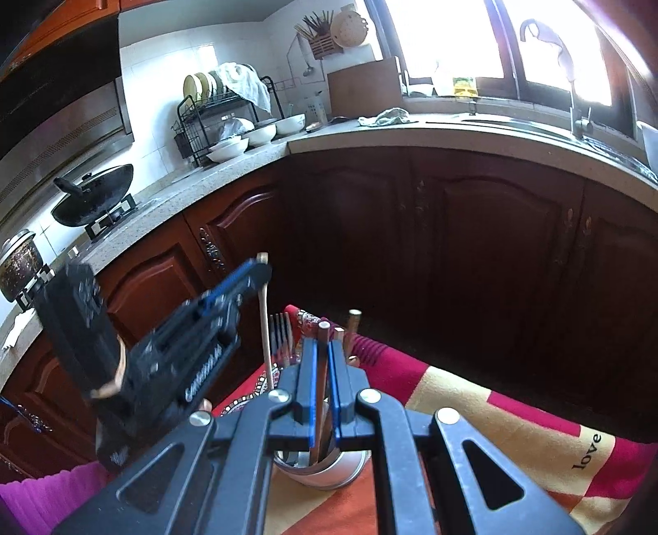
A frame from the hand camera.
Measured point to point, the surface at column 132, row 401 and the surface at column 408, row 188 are 633 mm apart.
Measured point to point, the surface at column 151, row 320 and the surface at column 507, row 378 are 1118 mm apart.
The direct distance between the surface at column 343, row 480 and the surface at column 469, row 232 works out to 554 mm.
